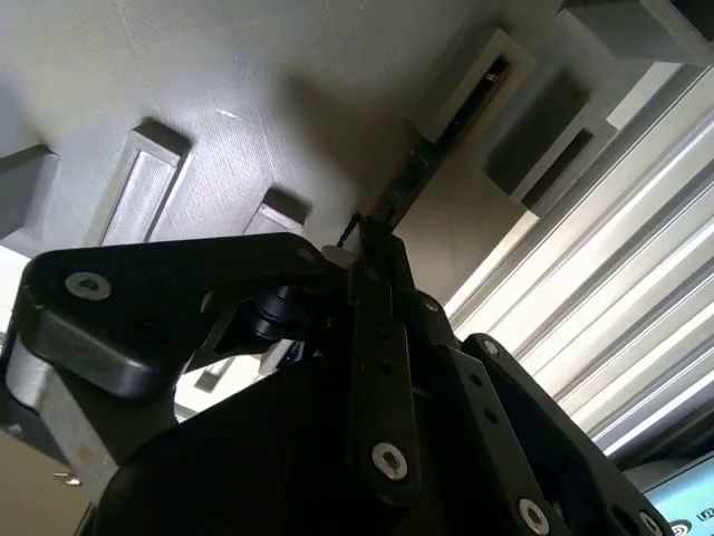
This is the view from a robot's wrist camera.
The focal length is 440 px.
Can you tell how far pixel <654, 158> is from the camera? Tell me briefly.
Answer:
Somewhere near 0.172m.
depth of pixel <287, 74>
Tell me briefly.
Answer:
0.144m from the camera.
Where along the depth axis is pixel <508, 149>, counting from the camera? Tell me briefly.
Answer:
It's about 0.161m away.
How much distance separates the camera from pixel <136, 114>? Tell me briefly.
Answer:
0.148m or so.
Tell me how much more distant pixel <482, 163> is than pixel <314, 29>. Tell me briefly.
Answer:
About 0.024m.
